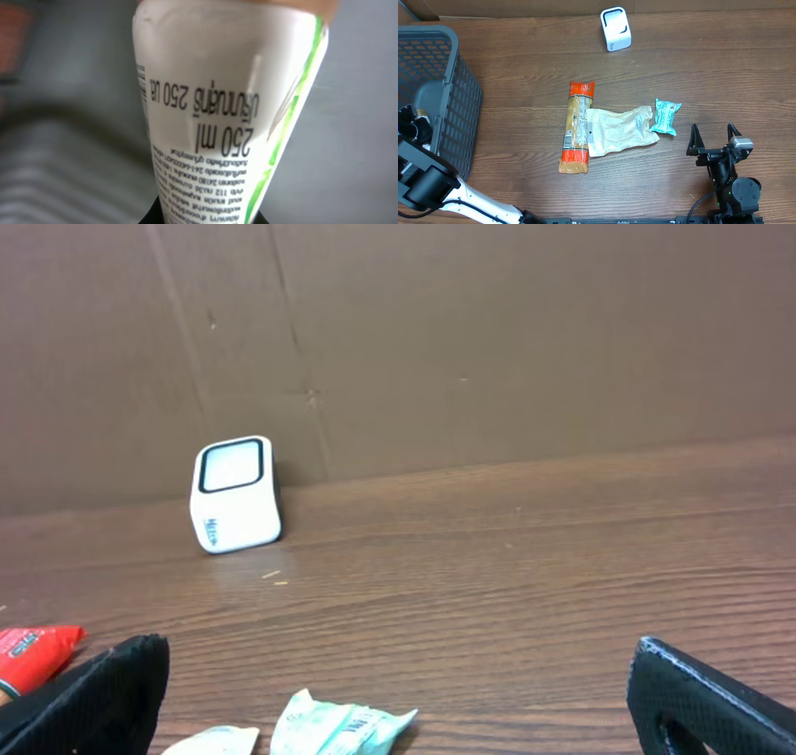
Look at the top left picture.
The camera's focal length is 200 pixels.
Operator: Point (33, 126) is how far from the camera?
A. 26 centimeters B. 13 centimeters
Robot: B
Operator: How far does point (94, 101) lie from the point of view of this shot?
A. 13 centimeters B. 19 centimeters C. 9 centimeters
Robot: A
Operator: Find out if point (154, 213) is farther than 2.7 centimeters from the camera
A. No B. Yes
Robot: B
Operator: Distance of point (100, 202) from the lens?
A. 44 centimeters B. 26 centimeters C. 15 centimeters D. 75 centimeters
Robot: C
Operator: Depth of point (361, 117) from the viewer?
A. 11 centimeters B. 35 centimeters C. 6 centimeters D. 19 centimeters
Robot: A
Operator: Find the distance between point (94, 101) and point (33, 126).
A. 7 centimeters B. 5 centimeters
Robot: B
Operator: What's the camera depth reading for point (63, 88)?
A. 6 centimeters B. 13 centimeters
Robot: B
